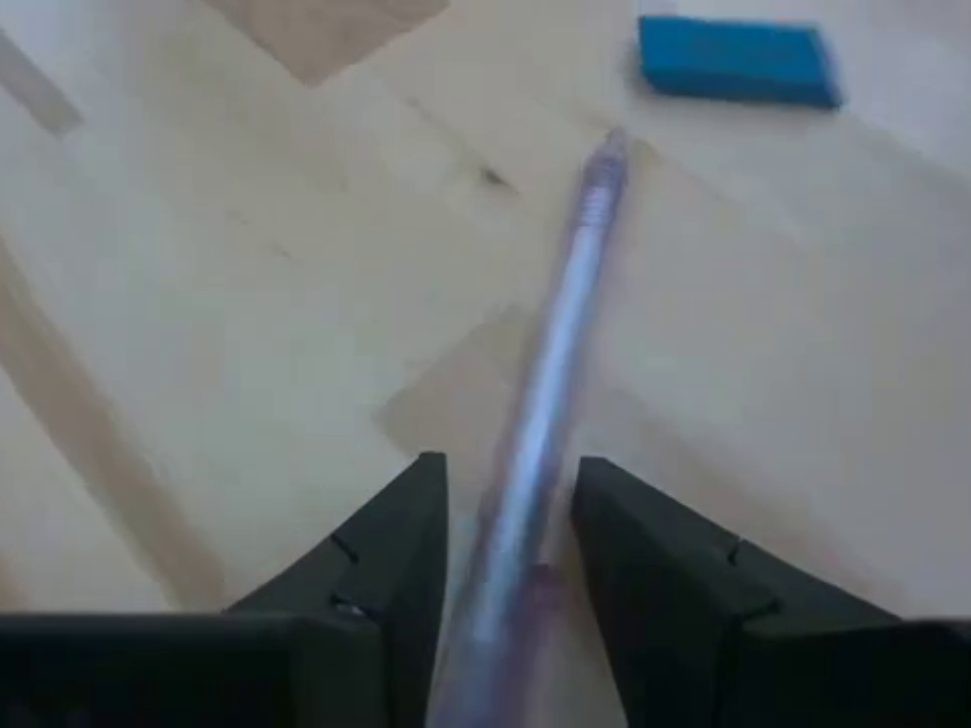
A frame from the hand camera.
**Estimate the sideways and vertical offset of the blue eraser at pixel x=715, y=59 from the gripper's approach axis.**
4.7 cm to the right, then 6.9 cm up

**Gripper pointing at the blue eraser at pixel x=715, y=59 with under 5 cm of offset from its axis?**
no

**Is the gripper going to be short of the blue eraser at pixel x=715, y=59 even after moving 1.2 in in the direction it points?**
yes

